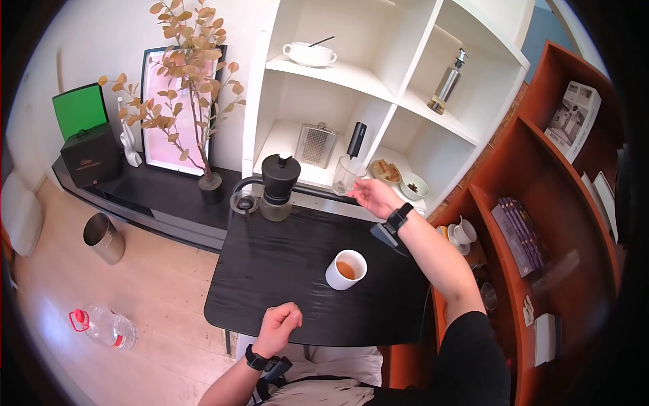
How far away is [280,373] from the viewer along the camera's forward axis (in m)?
0.304

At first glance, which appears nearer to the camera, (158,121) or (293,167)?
(293,167)

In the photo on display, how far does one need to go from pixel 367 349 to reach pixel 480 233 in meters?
0.608

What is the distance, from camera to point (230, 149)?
914mm

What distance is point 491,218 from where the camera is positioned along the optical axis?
18.11 inches

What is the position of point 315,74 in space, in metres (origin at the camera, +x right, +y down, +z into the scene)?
(-0.001, -0.309, 0.454)

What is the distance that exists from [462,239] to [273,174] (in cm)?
67.8

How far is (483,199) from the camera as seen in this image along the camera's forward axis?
51.8 cm

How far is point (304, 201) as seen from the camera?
1.102 m

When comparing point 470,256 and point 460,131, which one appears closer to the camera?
point 460,131

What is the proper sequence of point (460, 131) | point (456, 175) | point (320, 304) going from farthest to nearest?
point (456, 175) > point (460, 131) > point (320, 304)

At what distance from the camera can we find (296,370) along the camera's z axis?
0.422m

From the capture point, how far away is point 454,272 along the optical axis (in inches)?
12.09

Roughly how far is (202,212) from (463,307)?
3.326 feet

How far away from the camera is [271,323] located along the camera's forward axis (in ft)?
1.076

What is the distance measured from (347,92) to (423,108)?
1.109ft

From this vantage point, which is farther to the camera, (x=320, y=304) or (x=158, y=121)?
(x=158, y=121)

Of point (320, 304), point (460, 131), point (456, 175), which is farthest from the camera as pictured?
point (456, 175)

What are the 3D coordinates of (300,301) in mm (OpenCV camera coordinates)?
(-36, 244, 448)

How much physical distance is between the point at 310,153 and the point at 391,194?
35.9 centimetres

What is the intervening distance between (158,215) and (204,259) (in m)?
0.363

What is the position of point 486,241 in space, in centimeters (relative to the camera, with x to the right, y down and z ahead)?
(71.8, 18.5, 63.7)

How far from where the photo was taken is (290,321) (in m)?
0.324
